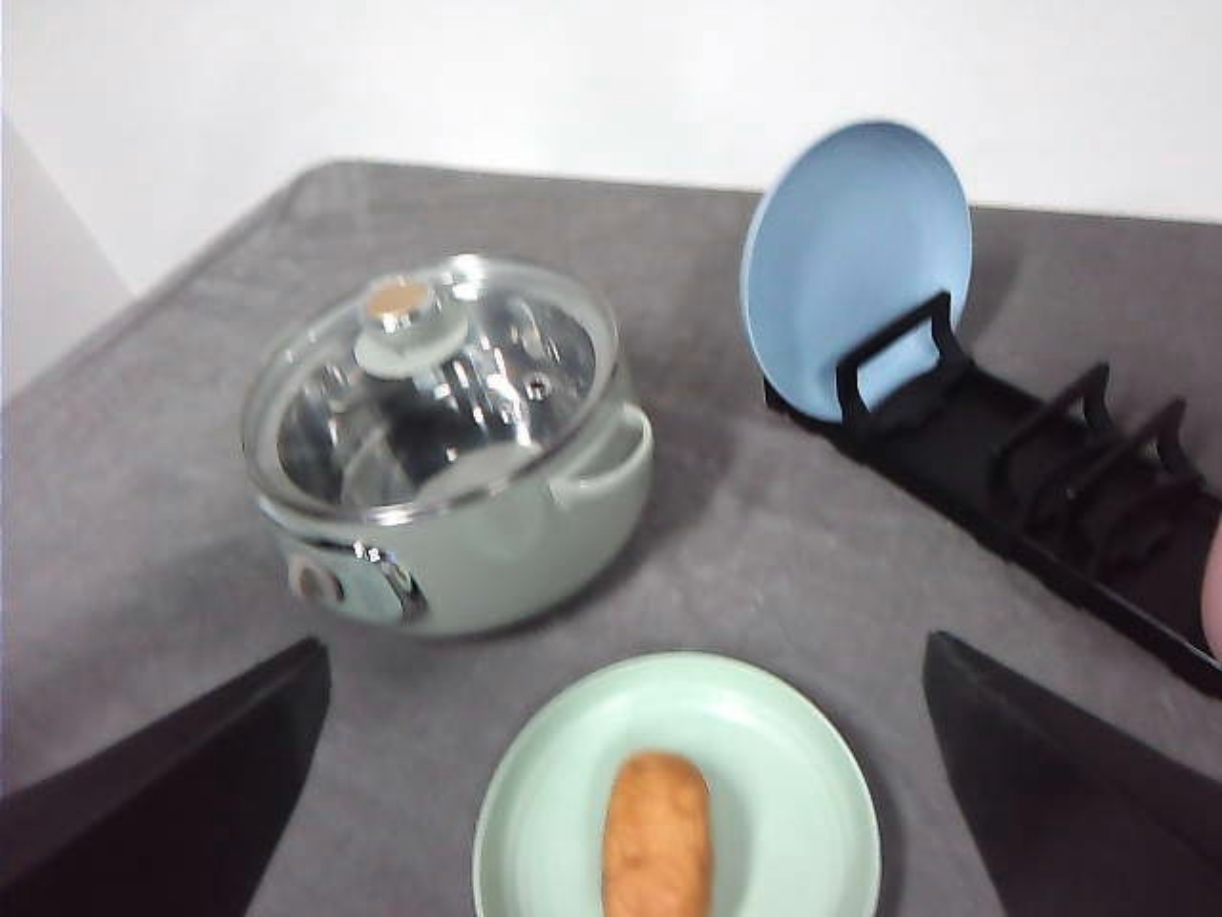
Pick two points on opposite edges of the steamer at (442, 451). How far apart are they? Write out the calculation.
Real span ≈ 22.6 cm
Opposite edges: (263, 513), (631, 386)
Span in pixels = √((631 − 263)² + (513 − 386)²) = 389 px
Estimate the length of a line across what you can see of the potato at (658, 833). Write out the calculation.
Real span ≈ 5.1 cm
Opposite edges: (604, 833), (711, 833)
Span in pixels = 711 − 604 = 107 px
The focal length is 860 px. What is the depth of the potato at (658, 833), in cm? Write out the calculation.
Depth = focal length × real span / span in pixels = 860 × 5.1 / 107 = 41.0 cm
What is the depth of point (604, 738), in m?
0.49
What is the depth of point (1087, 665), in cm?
47.5
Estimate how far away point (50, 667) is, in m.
0.61
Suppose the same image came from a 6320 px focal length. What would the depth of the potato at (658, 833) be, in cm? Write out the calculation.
Depth = focal length × real span / span in pixels = 6320 × 5.1 / 107 = 301.2 cm
